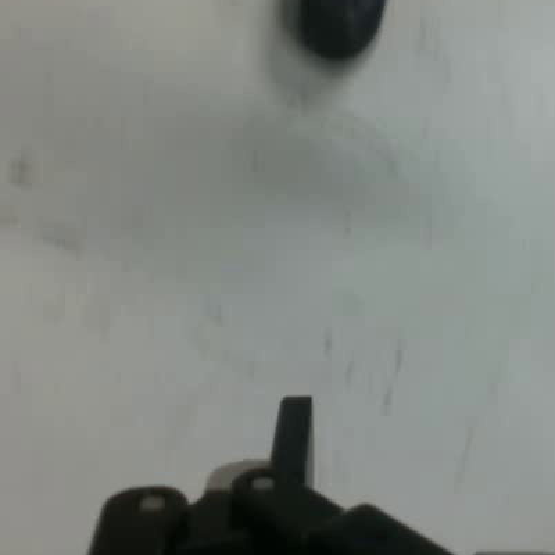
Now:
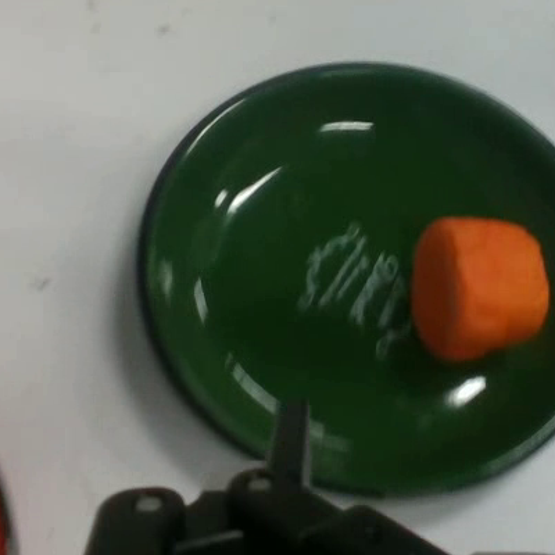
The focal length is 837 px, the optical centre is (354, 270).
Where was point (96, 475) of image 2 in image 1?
out of view
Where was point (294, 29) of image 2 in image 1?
out of view
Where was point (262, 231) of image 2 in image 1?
out of view
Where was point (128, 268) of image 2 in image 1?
out of view
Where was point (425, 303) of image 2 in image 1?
out of view
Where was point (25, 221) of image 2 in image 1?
out of view
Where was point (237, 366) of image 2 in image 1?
out of view
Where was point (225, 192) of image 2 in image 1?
out of view
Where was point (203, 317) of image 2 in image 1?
out of view
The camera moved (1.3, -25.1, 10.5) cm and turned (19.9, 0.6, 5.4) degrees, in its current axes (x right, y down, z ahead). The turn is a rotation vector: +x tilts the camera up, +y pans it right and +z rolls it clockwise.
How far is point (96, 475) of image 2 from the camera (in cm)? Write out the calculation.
In image 1: out of view, so can't triangulate
Estimated depth ≈ 36.0 cm
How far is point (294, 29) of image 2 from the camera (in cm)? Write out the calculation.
In image 1: out of view, so can't triangulate
Estimated depth ≈ 48.3 cm
